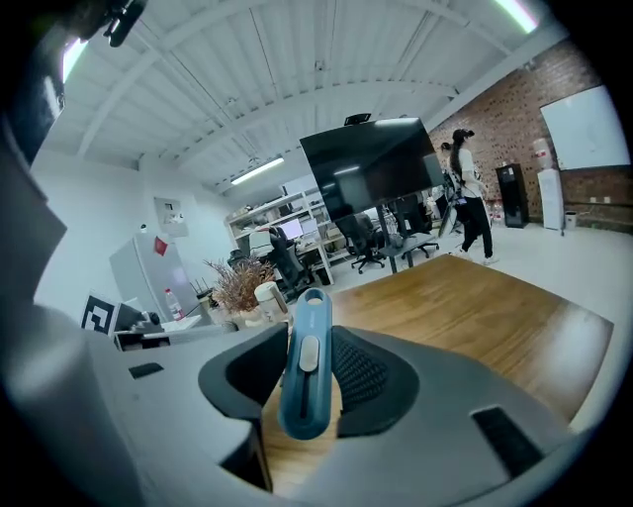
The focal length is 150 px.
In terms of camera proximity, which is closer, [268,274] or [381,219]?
[268,274]

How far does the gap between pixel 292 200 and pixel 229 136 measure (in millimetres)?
1830

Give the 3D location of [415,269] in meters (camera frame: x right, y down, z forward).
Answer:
(0.372, 0.064, 0.482)

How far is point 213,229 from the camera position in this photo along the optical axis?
259.8cm

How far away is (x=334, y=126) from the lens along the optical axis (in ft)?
8.203

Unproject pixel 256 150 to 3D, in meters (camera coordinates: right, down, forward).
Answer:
(-1.135, -2.023, 2.511)

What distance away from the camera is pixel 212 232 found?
252.8cm

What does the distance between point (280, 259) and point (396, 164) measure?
161.0cm

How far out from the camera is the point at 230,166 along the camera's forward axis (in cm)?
268.5

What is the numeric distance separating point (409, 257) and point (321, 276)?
1.420m

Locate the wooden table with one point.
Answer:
[475,308]

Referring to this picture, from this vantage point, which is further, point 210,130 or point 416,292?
point 210,130

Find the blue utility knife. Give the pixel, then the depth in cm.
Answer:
(305, 387), 7.7 cm

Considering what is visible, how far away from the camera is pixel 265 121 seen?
5.738ft

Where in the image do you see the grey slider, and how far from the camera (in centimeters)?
[309, 355], 9.1 centimeters

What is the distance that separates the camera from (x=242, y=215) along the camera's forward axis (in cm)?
312.5

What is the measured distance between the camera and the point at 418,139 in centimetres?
99.8

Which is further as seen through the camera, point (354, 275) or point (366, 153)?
point (354, 275)

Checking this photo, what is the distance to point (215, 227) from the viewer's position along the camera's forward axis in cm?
268.9

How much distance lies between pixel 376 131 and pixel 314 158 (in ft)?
1.964
